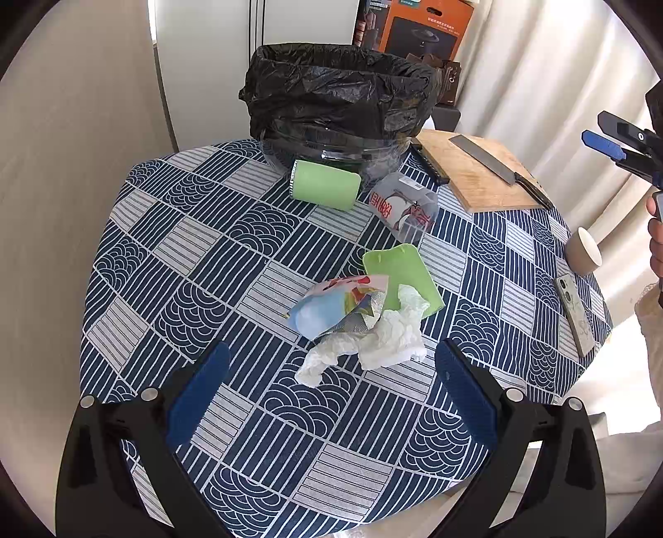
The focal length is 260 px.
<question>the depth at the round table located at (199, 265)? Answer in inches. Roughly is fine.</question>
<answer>11 inches</answer>
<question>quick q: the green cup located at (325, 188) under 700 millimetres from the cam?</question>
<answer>Yes</answer>
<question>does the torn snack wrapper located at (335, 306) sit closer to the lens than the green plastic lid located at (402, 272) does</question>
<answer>Yes</answer>
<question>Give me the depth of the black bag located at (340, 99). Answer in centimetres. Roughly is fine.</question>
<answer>21 centimetres</answer>
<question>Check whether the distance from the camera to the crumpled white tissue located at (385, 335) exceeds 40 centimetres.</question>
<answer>No</answer>
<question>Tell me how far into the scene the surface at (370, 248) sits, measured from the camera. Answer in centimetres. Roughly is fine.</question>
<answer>32 centimetres</answer>
